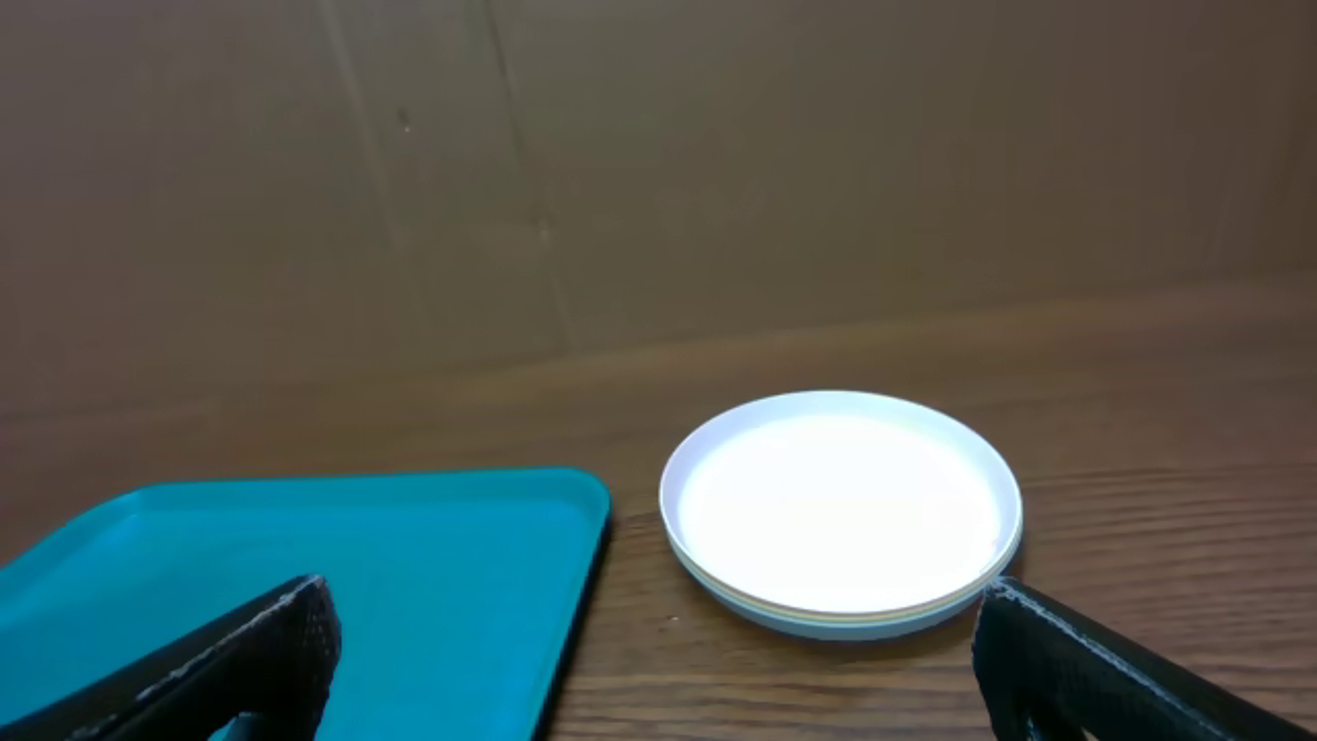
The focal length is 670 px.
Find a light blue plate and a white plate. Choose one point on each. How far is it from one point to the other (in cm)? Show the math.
Light blue plate: pixel (449, 554), depth ≈ 40.6 cm
White plate: pixel (838, 497), depth ≈ 38.2 cm
Gap across the image ≈ 23.4 cm
Depth gap = 40.6 - 38.2 = 2.4 cm
Distance = √(gap across the image² + depth gap²) = √(23.4² + 2.4²) = 23.5 cm
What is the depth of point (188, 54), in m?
0.57
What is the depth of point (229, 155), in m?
0.61
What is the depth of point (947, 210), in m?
0.56
